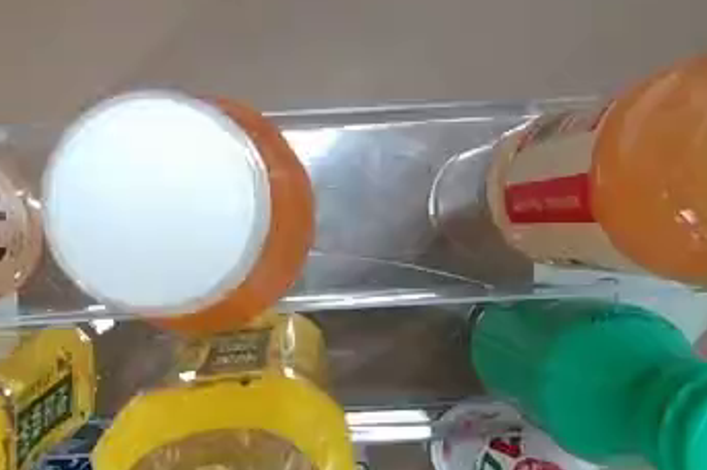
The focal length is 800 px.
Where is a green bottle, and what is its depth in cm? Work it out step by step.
Location: (602, 376)
Opposite edges: (618, 464), (683, 335)
Size in pixels = √((683 - 618)² + (464 - 335)²) = 144 px
Real size ≈ 5.3 cm
Distance from the camera = focal length × real size / size in pixels = 800 × 5.3 / 144 = 29.4 cm
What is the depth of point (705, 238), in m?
0.204
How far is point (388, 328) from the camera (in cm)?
43.9
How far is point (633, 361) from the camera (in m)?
0.281
